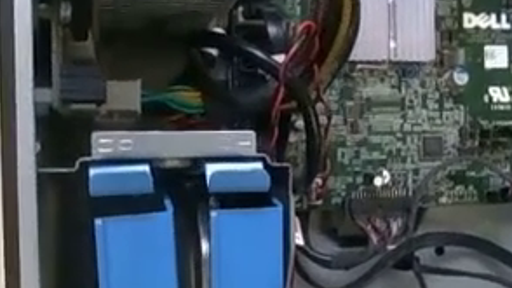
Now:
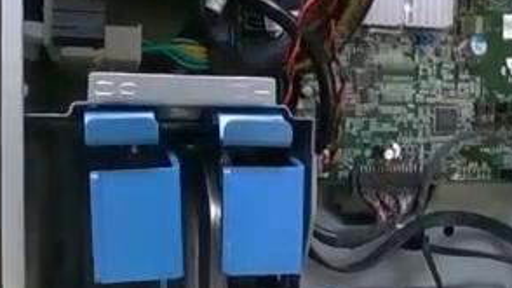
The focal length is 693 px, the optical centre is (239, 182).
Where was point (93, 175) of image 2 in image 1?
[97, 221]
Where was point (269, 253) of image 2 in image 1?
[252, 285]
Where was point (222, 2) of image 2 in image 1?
[215, 50]
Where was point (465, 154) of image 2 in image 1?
[452, 178]
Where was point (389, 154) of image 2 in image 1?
[378, 181]
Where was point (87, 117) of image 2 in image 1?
[91, 171]
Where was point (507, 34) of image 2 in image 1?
[489, 63]
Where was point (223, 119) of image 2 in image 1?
[209, 168]
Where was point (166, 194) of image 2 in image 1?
[161, 235]
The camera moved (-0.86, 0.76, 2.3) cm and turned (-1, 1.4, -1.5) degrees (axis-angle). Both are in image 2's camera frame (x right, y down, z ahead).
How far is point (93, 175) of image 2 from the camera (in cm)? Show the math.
In image 1: (97, 221)
Lens distortion: small
With the camera's turn undone = (97, 221) rotated by (1, -1.4, 1.5) degrees = (79, 205)
Parallax in y = 205 - 175 = 30 px
Pixels from centre = 205 - 182 = 23 px
Depth = (focal length * move down - pixels from centre * move ahead) / parallax = (693 * 0.76 - 23 * 2.3) / 30 = (526.68 - 52.9) / 30 = 473.78 / 30 = 15.8 cm
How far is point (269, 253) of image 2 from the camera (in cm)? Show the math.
In image 1: (252, 285)
Lens distortion: small
With the camera's turn undone = (252, 285) rotated by (1, -1.4, 1.5) degrees = (233, 273)
Parallax in x = 233 - 269 = -36 px
Pixels from centre = 233 - 239 = -6 px
Depth = (focal length * move right - pixels from centre * move ahead) / parallax = (693 * (-0.86) - (-6) * 2.3) / (-36) = (-595.98 - (-13.8)) / (-36) = -582.18 / (-36) = 16.2 cm
